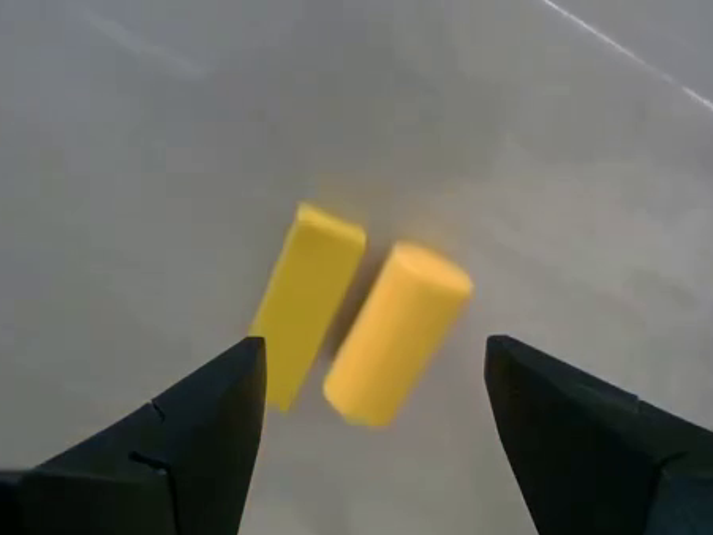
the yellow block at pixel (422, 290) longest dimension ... 0.064m.
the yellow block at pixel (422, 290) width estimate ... 0.028m.
